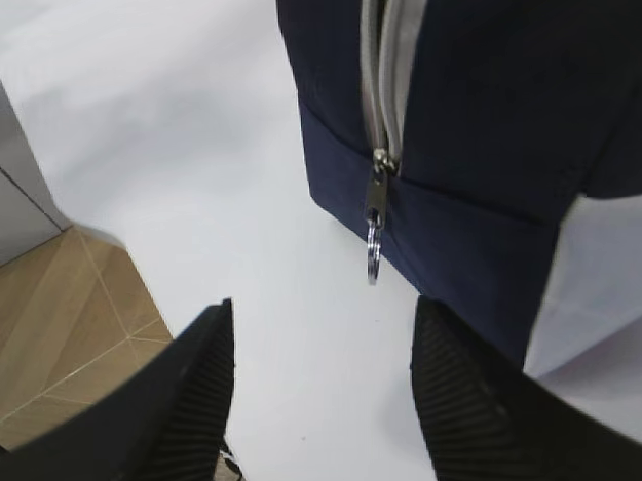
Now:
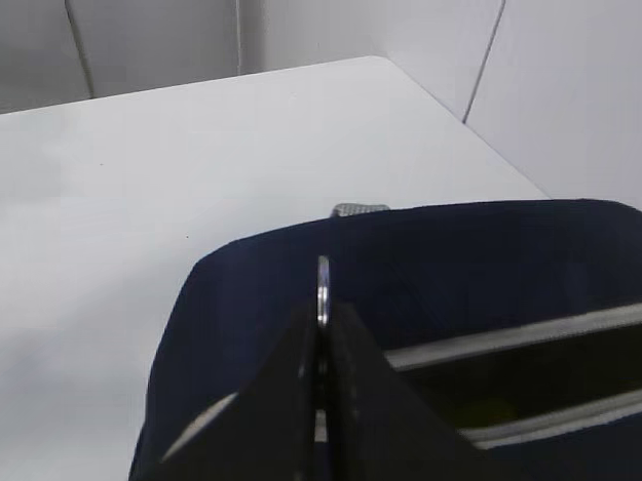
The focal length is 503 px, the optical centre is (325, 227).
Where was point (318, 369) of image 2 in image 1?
on the gripper
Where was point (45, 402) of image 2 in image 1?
[176, 138]
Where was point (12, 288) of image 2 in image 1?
[107, 69]
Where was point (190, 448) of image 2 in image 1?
on the gripper
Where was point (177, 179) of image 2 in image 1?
out of view
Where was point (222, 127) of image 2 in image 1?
out of view
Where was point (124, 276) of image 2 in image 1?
[211, 34]
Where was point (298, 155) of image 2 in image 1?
out of view
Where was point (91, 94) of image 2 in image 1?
out of view
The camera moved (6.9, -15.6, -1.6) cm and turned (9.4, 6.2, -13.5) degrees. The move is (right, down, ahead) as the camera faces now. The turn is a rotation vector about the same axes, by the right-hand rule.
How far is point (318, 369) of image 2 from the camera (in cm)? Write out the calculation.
Match in image 1: it moves with the camera, so can't triangulate
Depth by eye: about 9.8 cm
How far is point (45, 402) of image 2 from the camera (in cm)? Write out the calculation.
Match in image 1: (176, 138)
Lens distortion: small
Corrected for the turn = (176, 138) rotated by (-9.4, -6.2, 13.5) degrees = (135, 180)
Parallax in y = 180 - 402 = -222 px
Pixels from centre = 180 - 227 = -47 px
Depth = (focal length * move down - pixels from centre * move ahead) / parallax = (503 * (-15.6) - (-47) * (-1.6)) / (-222) = (-7846.8 - 75.2) / (-222) = -7922 / (-222) = 35.7 cm
